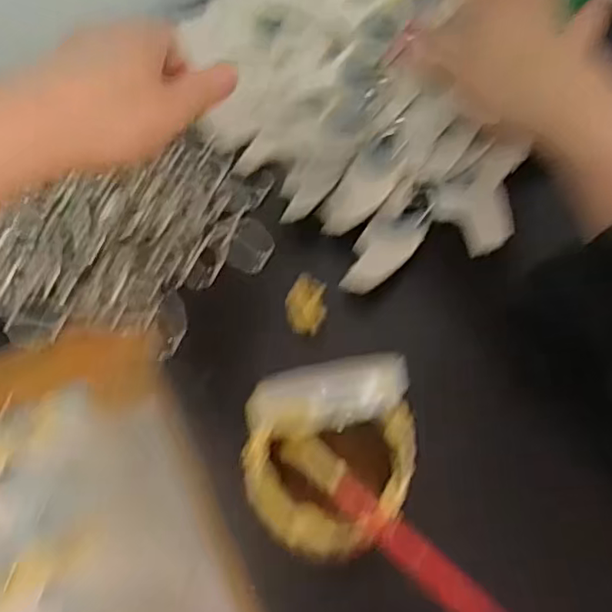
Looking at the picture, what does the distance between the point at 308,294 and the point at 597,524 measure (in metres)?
0.213

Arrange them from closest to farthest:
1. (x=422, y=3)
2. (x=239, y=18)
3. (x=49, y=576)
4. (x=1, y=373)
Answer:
(x=49, y=576)
(x=1, y=373)
(x=422, y=3)
(x=239, y=18)

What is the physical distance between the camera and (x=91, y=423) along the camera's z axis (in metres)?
0.330

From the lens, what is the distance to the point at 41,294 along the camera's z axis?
368mm

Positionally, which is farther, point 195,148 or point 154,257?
point 195,148

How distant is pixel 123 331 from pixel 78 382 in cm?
3.8

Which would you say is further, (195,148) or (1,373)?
(195,148)

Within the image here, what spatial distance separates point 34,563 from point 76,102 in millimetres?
224

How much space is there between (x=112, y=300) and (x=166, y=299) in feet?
0.105

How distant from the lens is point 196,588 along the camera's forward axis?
11.28 inches

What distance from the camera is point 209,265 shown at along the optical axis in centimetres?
38.2

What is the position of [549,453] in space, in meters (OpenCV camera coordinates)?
(0.151, 0.092, 0.373)

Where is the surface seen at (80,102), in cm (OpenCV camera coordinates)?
(-8.2, -7.4, 21.8)

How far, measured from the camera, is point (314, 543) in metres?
0.230

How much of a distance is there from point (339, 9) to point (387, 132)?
0.336ft

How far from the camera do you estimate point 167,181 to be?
1.318 ft

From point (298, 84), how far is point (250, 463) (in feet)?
0.905

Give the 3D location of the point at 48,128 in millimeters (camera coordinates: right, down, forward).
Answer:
(-91, -62, 211)

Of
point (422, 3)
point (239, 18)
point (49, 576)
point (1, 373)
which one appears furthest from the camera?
point (239, 18)

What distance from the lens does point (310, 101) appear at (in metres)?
0.412

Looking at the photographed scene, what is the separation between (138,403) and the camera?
33.6 centimetres

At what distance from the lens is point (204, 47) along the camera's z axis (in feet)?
1.508

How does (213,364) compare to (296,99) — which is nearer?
(213,364)
